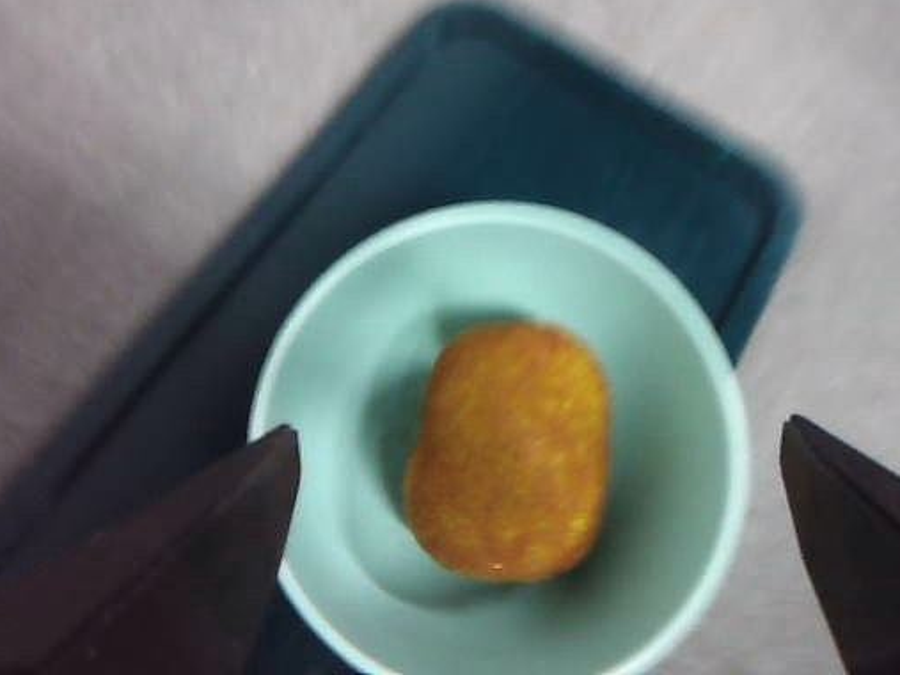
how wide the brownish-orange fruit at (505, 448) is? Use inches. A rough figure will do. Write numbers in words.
two inches
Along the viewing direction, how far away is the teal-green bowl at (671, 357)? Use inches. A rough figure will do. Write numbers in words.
nine inches
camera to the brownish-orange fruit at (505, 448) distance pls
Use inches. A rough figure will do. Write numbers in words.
eight inches
